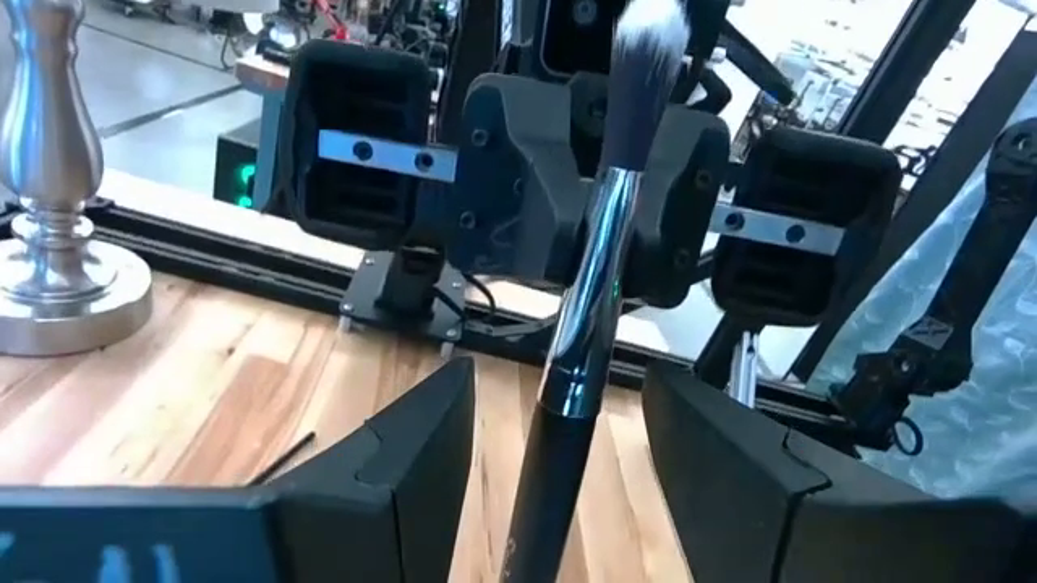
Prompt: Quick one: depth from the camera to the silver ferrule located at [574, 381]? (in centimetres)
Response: roughly 9.9 centimetres

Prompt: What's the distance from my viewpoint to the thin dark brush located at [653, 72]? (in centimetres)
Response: roughly 8.4 centimetres

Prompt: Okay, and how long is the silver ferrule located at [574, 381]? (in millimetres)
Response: roughly 46 millimetres

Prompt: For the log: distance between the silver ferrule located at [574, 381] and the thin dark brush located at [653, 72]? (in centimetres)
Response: roughly 5.5 centimetres

